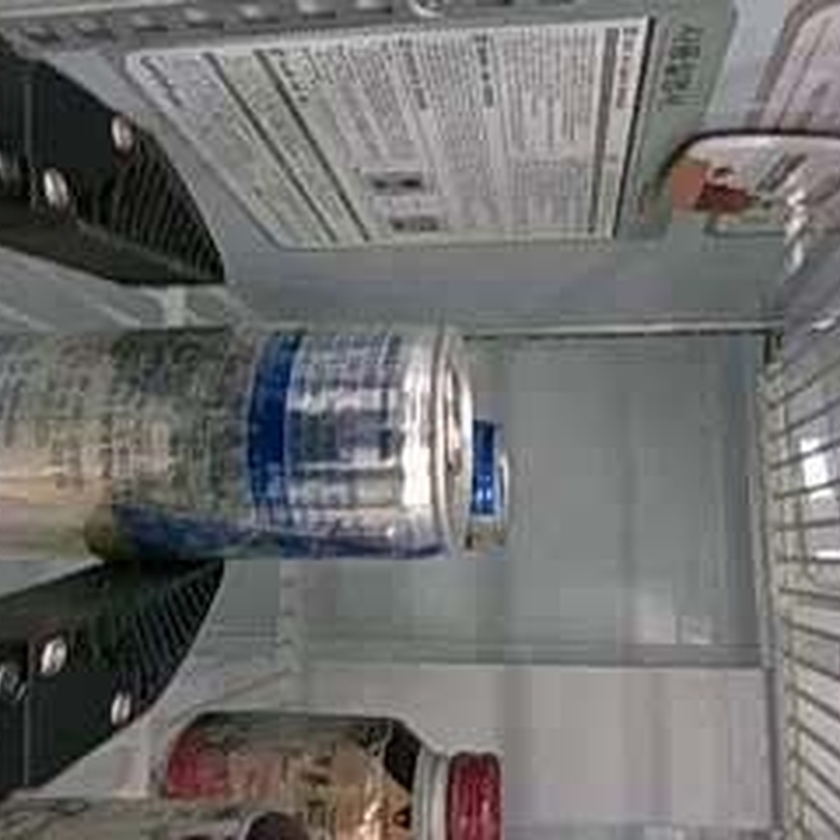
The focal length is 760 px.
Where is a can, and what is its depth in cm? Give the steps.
Pixel: (222, 442)
Edges: (155, 330), (155, 554)
Span in the image = 554 - 330 = 224 px
Real span: about 4.8 cm
Distance from the camera = focal length * real span / span in the image = 760 * 4.8 / 224 = 16.3 cm
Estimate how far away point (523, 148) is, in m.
0.25
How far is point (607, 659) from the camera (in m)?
0.44
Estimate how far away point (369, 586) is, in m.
0.47
